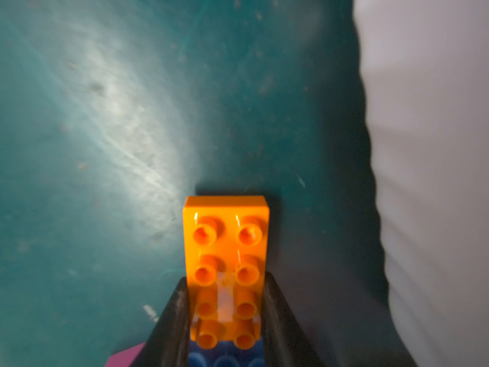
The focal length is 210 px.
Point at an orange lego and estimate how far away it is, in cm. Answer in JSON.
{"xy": [226, 222], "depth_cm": 7.8}
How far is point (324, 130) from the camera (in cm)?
8.0
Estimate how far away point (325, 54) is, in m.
0.072
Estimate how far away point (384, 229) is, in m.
0.086
